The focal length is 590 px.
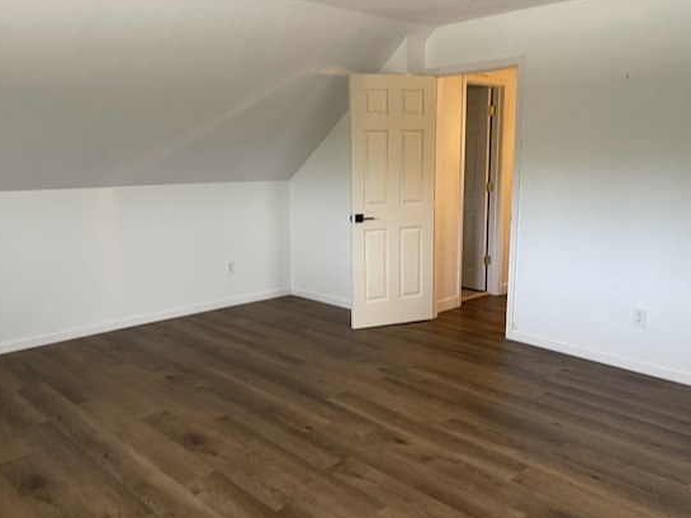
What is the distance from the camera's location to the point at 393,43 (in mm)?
4771

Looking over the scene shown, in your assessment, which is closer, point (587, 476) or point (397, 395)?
point (587, 476)

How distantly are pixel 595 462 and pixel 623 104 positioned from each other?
7.54 feet

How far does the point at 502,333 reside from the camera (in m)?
4.80

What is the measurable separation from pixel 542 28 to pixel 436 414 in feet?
9.04

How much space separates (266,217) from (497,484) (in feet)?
12.8

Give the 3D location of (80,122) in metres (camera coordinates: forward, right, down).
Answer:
(3.95, -1.79, -0.92)

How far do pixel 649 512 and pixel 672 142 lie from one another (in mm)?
2271

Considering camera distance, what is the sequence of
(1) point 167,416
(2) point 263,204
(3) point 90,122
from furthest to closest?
(2) point 263,204 → (3) point 90,122 → (1) point 167,416

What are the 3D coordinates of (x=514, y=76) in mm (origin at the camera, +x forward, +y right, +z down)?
(6110, 1717, -1863)

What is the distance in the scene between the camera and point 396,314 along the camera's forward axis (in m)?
5.02

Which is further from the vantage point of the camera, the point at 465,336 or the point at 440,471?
the point at 465,336

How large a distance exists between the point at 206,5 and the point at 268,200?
264 centimetres

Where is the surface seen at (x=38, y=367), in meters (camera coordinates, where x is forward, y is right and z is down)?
(3.98, -2.10, 0.75)

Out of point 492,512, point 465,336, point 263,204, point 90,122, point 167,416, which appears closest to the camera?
point 492,512

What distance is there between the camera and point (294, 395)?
11.6 ft

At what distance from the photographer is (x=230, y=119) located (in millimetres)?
4733

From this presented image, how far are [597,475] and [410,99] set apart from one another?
315cm

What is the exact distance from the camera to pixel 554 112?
4.20 m

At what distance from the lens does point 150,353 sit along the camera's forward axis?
14.1 feet

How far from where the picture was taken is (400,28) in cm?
459

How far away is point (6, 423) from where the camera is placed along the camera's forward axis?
3.14 meters

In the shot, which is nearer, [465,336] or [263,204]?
[465,336]
